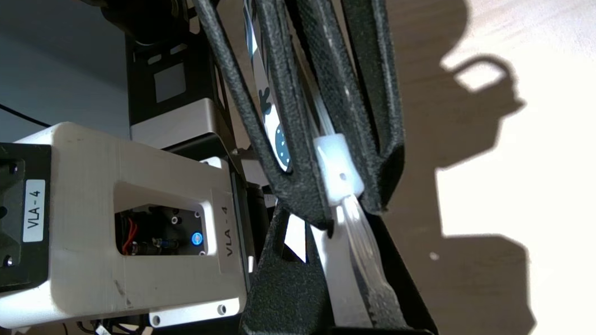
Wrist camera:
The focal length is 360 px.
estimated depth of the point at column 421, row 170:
27 cm.
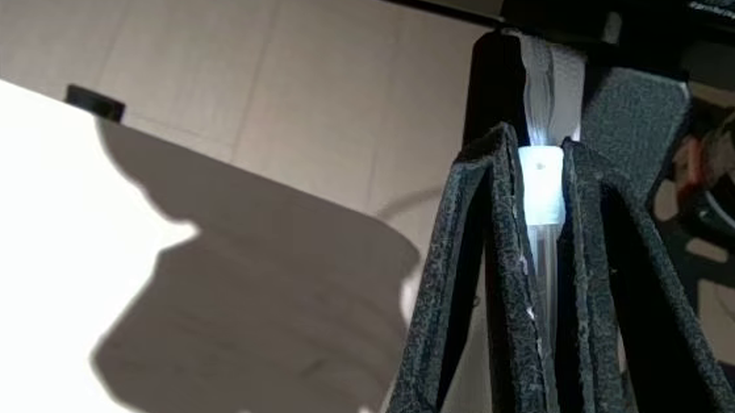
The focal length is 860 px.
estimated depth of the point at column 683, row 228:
54 cm.
